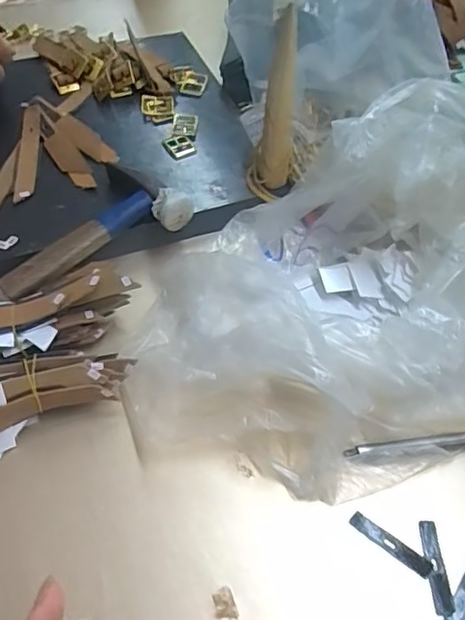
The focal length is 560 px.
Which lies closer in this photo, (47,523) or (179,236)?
(47,523)

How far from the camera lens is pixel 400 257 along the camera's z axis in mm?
460

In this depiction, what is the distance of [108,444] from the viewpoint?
0.374 m

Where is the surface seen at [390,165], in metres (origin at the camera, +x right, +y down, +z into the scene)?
(0.115, -0.105, 0.418)

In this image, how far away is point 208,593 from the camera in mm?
319

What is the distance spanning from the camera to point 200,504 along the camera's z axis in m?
0.351

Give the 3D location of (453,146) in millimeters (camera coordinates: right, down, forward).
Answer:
(158, -116, 413)

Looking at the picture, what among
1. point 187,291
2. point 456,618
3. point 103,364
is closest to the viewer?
point 456,618

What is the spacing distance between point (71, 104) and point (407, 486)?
47.1cm

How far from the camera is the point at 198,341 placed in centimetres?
38.7

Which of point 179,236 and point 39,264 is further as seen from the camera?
point 179,236

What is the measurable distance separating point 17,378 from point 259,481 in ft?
0.566

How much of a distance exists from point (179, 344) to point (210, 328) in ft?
0.084

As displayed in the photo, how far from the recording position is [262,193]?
0.506 metres

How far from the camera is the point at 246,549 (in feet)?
1.101

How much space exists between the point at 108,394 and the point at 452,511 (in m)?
0.236

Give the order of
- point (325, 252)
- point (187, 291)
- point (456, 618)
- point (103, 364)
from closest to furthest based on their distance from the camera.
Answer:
point (456, 618)
point (103, 364)
point (187, 291)
point (325, 252)

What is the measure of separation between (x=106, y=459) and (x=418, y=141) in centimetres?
30.8

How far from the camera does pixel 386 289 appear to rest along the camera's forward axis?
1.460 ft

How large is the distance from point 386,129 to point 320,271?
115mm

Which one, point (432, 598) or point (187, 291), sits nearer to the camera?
point (432, 598)

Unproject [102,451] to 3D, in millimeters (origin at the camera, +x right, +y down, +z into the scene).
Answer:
(-88, 96, 371)

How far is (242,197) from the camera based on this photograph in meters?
0.506
